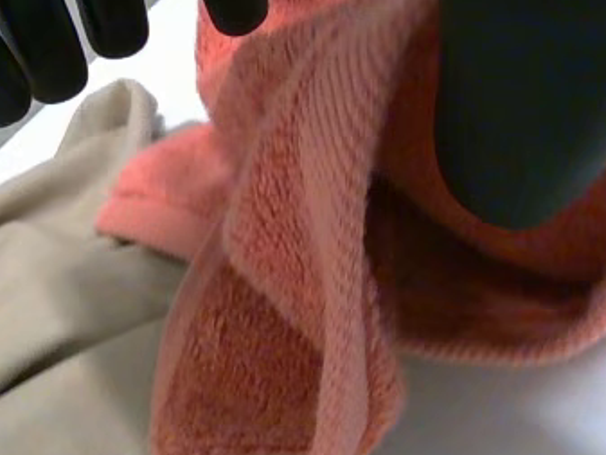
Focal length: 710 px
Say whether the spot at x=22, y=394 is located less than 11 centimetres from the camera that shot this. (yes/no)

no

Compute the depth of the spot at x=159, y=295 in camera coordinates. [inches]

7.4 inches

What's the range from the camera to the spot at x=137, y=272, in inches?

7.6 inches

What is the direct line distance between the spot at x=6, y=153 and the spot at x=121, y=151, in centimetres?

30.3 centimetres

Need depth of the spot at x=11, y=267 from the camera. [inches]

8.4 inches

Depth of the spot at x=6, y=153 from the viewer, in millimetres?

536 millimetres

